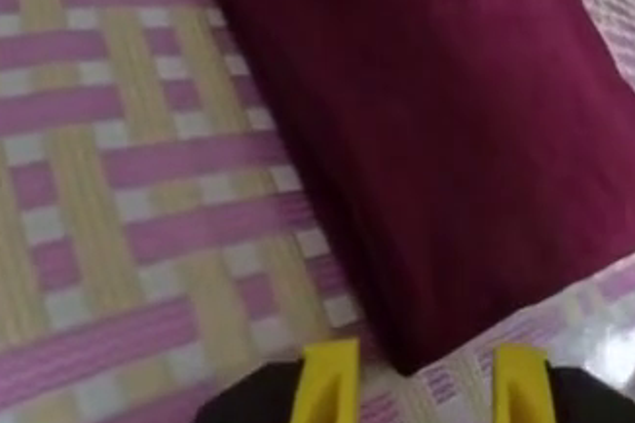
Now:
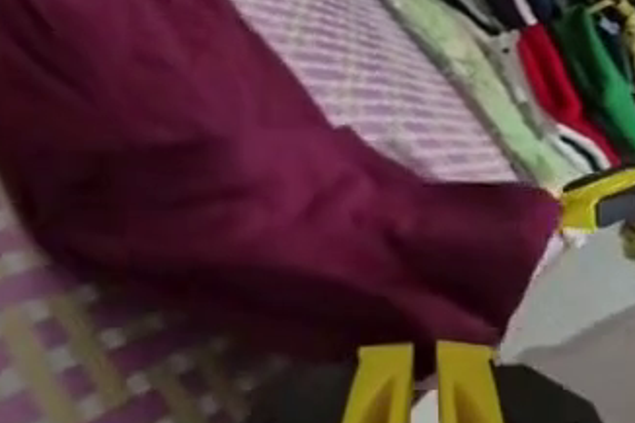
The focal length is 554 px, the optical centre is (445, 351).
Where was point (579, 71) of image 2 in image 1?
out of view
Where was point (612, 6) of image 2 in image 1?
out of view
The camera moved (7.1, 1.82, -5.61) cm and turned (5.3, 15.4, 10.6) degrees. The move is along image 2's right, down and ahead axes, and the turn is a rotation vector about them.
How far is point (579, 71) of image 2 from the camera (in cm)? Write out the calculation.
Match in image 1: out of view, so can't triangulate
Depth by eye ≈ 96.3 cm
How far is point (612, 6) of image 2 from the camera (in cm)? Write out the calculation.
Match in image 1: out of view, so can't triangulate
Depth by eye ≈ 125.0 cm
